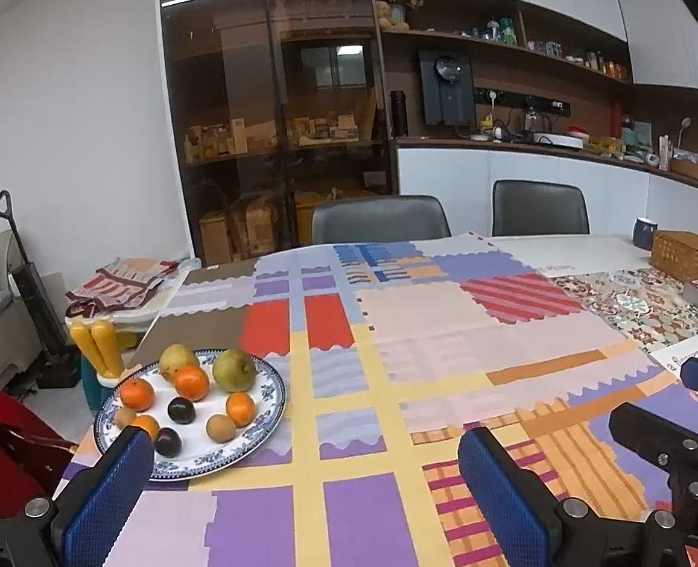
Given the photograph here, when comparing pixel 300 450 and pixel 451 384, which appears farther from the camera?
pixel 451 384

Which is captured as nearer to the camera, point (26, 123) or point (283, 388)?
point (283, 388)

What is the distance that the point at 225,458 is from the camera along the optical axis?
0.28m

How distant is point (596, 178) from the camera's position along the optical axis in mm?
1483

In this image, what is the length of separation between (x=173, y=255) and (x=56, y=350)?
0.90 m

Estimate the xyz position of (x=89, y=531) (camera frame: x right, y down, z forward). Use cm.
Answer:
(-5.6, 5.4, 5.3)

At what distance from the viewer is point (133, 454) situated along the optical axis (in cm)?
8.2

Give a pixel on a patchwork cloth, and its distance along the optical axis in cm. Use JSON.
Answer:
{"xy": [371, 373], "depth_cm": 42.3}

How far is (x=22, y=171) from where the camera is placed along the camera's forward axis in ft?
4.45

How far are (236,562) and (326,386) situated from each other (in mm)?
223

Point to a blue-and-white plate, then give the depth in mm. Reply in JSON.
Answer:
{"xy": [263, 427], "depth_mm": 323}

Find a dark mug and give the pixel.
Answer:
(644,233)

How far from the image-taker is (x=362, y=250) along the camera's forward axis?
0.88m

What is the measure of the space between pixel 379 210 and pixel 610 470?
2.633 feet

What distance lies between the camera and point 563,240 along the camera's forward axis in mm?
924

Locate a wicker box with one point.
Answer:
(686,254)

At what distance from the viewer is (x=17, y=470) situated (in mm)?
318

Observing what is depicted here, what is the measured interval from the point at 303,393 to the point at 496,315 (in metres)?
0.32

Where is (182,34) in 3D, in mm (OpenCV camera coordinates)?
(-619, -1033, 1137)

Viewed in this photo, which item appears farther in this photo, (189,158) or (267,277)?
(189,158)

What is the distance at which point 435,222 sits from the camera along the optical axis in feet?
3.18
